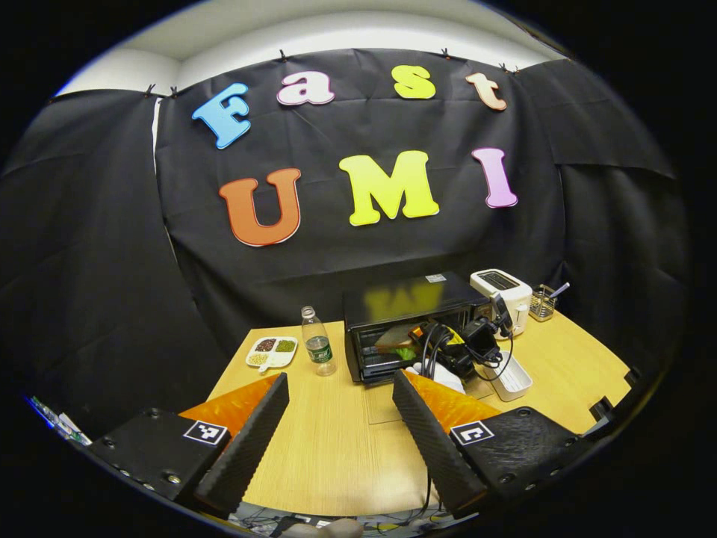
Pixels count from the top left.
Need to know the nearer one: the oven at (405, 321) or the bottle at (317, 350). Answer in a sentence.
Of the bottle at (317, 350) and the oven at (405, 321), the one nearer the lens is the oven.
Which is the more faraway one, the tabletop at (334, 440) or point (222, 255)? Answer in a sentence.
Comparing the tabletop at (334, 440) with point (222, 255), the object at greater depth is point (222, 255).
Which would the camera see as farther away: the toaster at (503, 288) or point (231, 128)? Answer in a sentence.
As for the toaster at (503, 288) and point (231, 128), the farther away is point (231, 128).
